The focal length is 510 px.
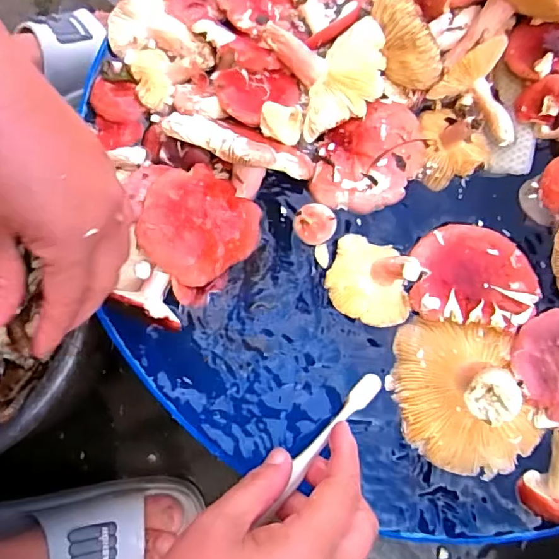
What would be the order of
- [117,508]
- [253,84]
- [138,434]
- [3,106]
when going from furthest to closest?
[138,434] → [117,508] → [253,84] → [3,106]

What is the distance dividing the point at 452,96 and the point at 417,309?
177 millimetres

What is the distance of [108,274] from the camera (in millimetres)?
283

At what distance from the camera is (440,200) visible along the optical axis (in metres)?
0.39

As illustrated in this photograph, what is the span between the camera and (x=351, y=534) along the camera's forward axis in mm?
267

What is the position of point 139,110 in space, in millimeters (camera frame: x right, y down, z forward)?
(-113, -137, 412)

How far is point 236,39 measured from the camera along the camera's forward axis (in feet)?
1.29

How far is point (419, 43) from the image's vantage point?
37.4 centimetres

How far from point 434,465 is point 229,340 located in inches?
6.32

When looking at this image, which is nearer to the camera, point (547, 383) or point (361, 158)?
point (547, 383)

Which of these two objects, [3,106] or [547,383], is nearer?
[3,106]

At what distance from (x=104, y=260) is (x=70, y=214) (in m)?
0.05

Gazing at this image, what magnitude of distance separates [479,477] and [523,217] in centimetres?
19.7

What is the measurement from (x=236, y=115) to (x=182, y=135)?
53mm

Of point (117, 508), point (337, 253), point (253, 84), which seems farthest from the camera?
point (117, 508)

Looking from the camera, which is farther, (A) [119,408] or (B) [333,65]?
(A) [119,408]

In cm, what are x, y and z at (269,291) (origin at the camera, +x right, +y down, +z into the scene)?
(-0.8, 0.9, 36.8)

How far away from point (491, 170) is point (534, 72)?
0.258ft

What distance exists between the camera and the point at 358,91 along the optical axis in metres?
0.39

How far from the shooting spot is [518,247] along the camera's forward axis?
1.228 feet

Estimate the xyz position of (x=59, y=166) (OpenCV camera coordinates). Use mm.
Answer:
(-98, -50, 226)

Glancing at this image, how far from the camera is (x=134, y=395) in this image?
553mm

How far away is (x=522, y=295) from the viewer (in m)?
0.35
